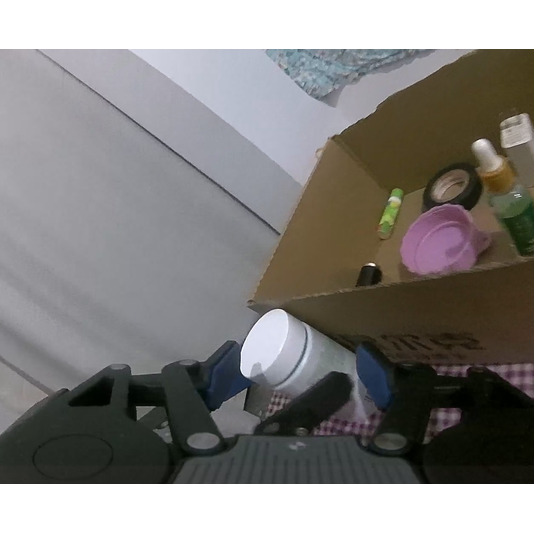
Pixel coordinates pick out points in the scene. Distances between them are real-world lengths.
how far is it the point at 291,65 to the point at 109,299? 121.2 centimetres
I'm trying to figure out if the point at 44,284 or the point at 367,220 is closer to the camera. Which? the point at 367,220
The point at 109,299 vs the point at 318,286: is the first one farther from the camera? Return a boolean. true
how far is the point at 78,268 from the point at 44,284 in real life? 14.2 centimetres
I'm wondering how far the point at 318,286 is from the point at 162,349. 94.3 centimetres
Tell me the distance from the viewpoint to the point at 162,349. 110.6 centimetres
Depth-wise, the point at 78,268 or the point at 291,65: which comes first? the point at 78,268
